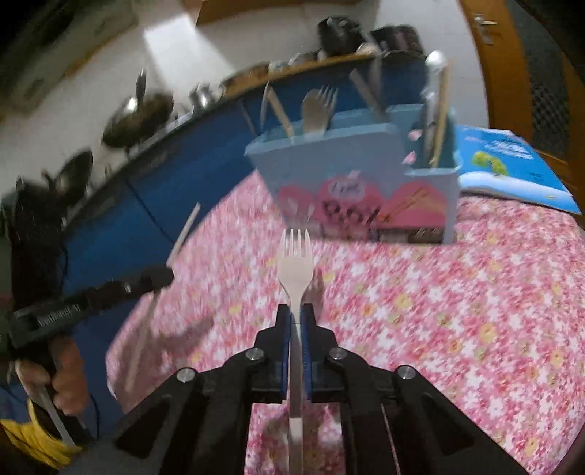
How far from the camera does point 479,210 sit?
175 mm

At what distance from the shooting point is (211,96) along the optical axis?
76.9 cm

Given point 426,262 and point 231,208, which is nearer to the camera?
point 426,262

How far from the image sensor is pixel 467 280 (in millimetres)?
131

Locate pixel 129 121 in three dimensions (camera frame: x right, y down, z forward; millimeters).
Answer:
(-508, -413, 466)

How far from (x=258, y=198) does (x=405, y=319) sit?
291 millimetres

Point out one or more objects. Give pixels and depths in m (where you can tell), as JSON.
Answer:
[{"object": "blue book", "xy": [512, 160]}, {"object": "box", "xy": [366, 175], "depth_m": 0.155}, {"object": "white plastic fork", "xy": [295, 263]}]

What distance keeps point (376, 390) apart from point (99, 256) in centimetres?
70.1

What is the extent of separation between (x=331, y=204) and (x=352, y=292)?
7.7 cm

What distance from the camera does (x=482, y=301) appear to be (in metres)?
0.114

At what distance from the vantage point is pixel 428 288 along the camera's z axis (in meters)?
0.144

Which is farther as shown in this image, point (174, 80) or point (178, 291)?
point (174, 80)

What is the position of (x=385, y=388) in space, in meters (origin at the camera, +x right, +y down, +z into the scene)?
(0.032, 0.047, 0.063)

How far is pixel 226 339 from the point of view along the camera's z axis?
0.182 metres

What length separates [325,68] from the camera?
55.6cm

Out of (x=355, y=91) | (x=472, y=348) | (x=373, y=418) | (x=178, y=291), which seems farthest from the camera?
(x=355, y=91)

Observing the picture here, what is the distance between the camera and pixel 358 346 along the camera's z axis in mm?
137

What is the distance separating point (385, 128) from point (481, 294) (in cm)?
13.5
